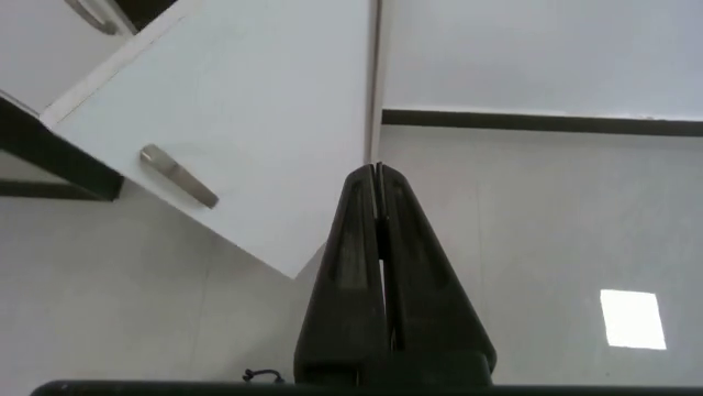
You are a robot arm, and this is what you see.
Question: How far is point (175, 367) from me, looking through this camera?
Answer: 85.2 centimeters

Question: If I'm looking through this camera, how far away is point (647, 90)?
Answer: 90.3 centimeters

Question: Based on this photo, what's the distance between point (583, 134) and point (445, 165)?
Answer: 41.3 centimeters

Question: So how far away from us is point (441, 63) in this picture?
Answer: 90.0 centimeters

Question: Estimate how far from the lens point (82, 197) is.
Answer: 100.0 centimeters

